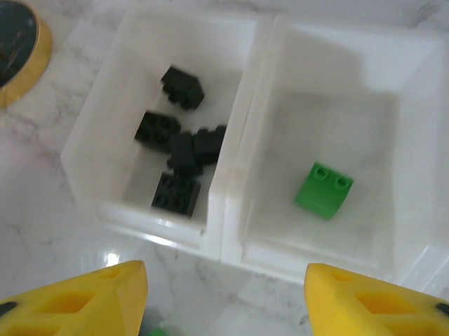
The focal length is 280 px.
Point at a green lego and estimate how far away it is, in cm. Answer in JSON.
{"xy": [323, 192], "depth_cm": 20.5}
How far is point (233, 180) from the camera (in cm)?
16.7
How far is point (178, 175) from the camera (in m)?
0.239
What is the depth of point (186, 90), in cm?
24.6
